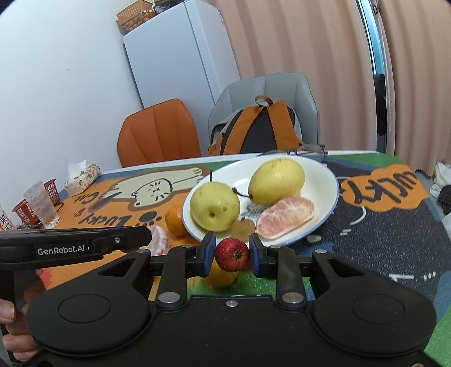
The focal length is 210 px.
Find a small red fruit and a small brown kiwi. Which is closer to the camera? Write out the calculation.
Small red fruit: at (232, 254), depth ≈ 12.1 cm
Small brown kiwi: at (244, 227), depth ≈ 23.5 cm
Depths: 12.1 < 23.5
Answer: small red fruit
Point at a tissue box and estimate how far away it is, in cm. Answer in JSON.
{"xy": [83, 176], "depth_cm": 60.0}
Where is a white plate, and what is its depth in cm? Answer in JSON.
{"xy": [324, 181], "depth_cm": 26.0}
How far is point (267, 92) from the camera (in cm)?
78.8
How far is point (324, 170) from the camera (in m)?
0.271
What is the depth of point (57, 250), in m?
0.087
